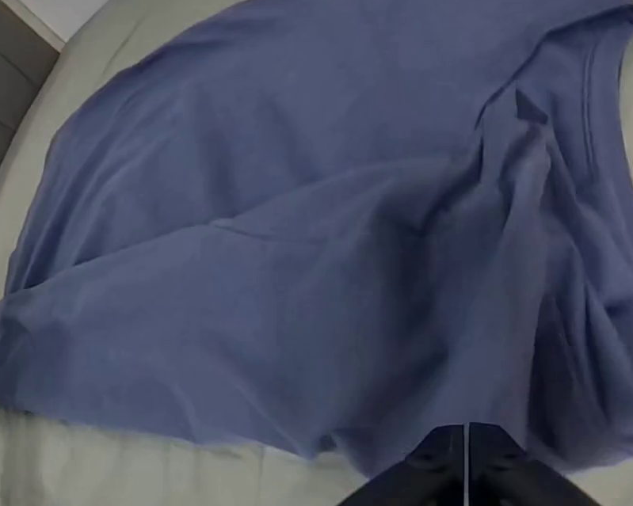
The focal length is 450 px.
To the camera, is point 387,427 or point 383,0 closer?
point 387,427

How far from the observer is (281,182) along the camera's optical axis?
0.250 metres

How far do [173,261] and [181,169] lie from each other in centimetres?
7.5

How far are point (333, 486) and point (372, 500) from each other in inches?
4.06

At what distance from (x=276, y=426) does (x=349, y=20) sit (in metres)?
0.250

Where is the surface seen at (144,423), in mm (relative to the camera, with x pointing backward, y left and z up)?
(-248, 106, -96)

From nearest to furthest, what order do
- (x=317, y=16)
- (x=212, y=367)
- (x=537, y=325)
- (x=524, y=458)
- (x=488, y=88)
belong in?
(x=524, y=458) → (x=537, y=325) → (x=488, y=88) → (x=212, y=367) → (x=317, y=16)

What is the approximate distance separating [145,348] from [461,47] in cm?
24.5

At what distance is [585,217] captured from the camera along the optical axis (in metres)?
0.143

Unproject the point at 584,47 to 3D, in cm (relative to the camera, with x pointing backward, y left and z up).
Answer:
(-17.1, -12.0, 10.0)

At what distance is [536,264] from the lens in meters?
0.139

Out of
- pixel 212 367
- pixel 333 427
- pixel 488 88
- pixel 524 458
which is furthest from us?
pixel 212 367

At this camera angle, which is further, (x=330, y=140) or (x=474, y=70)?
(x=330, y=140)

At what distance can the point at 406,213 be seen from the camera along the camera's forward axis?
0.613ft

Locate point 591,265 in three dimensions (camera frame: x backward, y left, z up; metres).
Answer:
(-0.137, -0.095, -0.005)

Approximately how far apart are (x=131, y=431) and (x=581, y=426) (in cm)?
24.9

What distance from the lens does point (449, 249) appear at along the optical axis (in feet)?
0.567

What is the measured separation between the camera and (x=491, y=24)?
8.16 inches

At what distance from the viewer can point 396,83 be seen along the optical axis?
0.230 m

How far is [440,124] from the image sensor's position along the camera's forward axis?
0.203 metres

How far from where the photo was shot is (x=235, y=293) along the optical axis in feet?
0.743

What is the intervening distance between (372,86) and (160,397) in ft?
0.683

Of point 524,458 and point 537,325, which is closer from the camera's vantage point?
point 524,458
